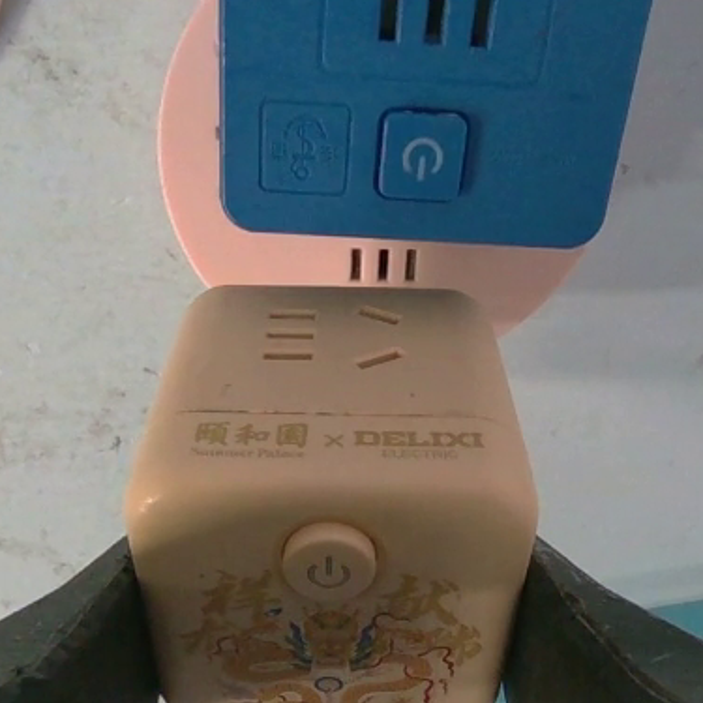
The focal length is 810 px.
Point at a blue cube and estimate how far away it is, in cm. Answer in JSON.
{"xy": [417, 119], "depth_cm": 11.2}
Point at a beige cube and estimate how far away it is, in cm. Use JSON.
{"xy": [330, 458], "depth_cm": 10.5}
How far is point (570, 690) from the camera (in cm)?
9.0
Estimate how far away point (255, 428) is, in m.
0.110
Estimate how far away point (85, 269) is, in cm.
21.5
